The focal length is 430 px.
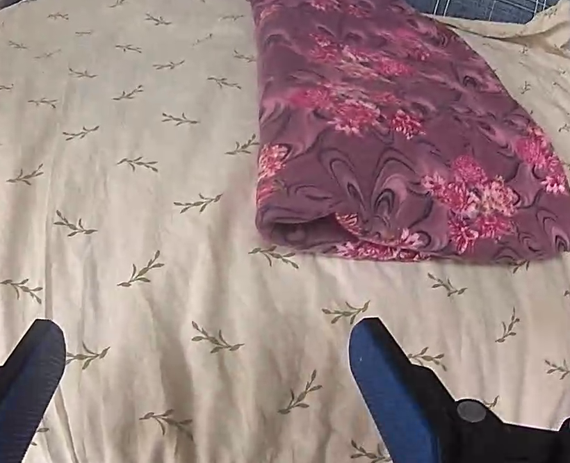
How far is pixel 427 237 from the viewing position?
0.803ft

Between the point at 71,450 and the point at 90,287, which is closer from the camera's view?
the point at 71,450

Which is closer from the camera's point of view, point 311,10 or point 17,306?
point 17,306

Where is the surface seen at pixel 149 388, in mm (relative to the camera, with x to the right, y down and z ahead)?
(-63, 76, 188)

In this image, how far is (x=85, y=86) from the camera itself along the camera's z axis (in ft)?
0.969

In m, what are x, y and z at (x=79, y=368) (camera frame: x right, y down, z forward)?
(-0.099, 0.070, 0.186)

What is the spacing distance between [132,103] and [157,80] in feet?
0.111

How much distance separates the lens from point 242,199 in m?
0.253

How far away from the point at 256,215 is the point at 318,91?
104mm

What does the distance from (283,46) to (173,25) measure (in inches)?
4.95

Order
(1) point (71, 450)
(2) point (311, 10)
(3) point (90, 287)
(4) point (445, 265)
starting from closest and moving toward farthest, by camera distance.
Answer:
(1) point (71, 450) → (3) point (90, 287) → (4) point (445, 265) → (2) point (311, 10)

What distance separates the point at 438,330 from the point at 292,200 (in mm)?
119

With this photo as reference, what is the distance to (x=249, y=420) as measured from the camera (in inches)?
7.60

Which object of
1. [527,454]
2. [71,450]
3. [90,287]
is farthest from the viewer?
[90,287]

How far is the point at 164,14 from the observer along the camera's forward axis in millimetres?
369

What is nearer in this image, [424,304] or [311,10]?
[424,304]

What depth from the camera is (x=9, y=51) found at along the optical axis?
1.033 feet

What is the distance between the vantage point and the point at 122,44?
0.336 m

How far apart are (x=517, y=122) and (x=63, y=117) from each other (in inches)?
13.52

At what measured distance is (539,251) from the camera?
264 mm

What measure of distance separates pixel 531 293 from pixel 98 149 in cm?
32.3

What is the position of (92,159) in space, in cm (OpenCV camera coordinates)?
(-12.4, -4.7, 25.4)

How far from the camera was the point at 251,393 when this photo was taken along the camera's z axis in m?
0.201
